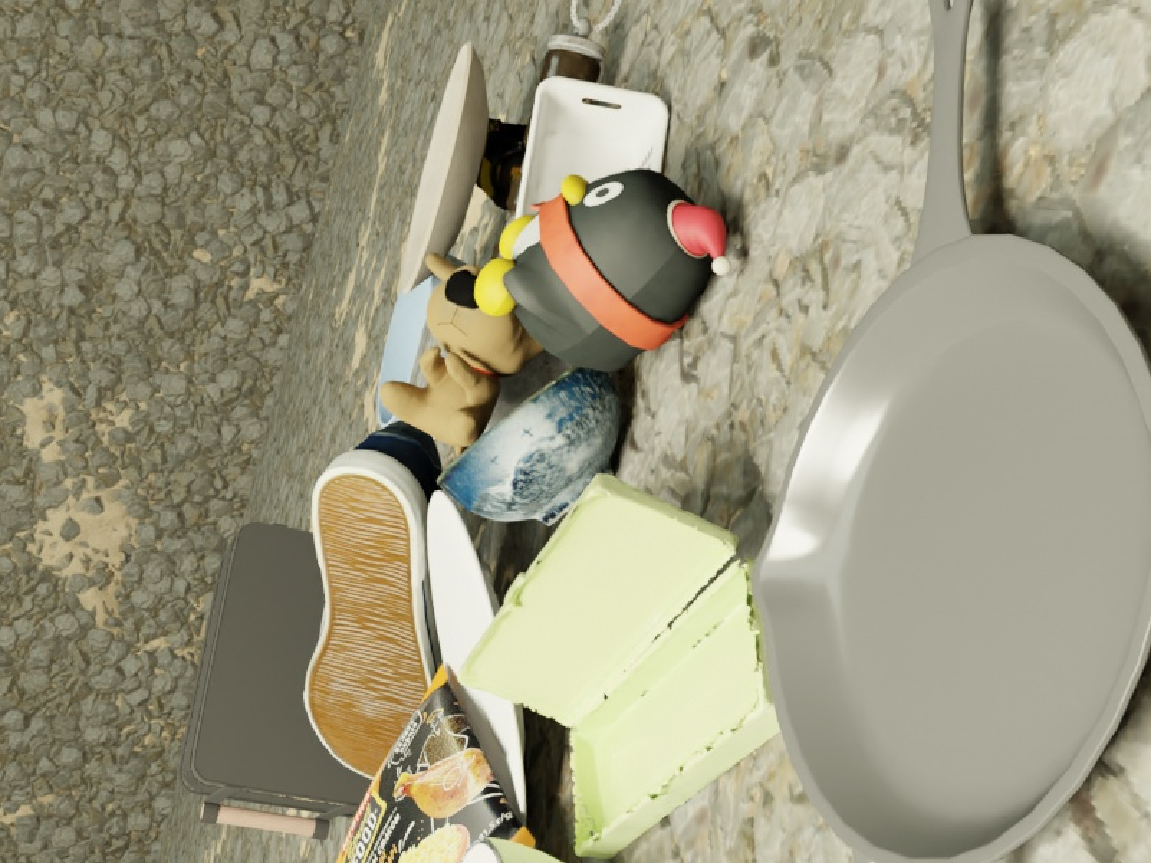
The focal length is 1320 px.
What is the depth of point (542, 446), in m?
0.708
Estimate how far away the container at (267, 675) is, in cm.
109.9
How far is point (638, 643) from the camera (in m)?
0.553
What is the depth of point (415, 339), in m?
1.023
